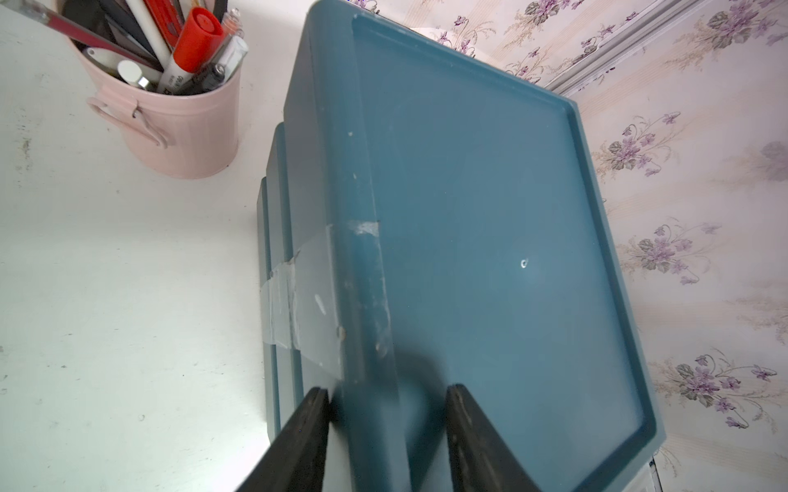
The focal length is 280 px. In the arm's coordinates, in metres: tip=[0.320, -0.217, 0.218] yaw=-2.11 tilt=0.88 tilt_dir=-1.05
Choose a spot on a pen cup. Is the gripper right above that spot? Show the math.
Pen cup: pixel (179, 132)
Where the gripper would land: (389, 398)
Gap right in the picture ≈ -0.097 m
Gap up in the picture ≈ 0.150 m
Picture right, in the arm's axes = (cos(yaw), sin(yaw)) = (cos(-2.11), sin(-2.11)) = (-0.513, -0.858)
Picture up, in the arm's axes = (-sin(yaw), cos(yaw)) = (0.858, -0.513)
Move = gap right × picture right + gap up × picture up = -0.097 × (-0.513, -0.858) + 0.150 × (0.858, -0.513) = (0.178, 0.006) m
Goal = tip + move = (0.320, -0.217) + (0.178, 0.006) = (0.498, -0.211) m
Length of the move = √(0.178² + 0.006²) = 0.178 m
Lined up (within 0.02 m)? 0.178 ≥ 0.02, so no
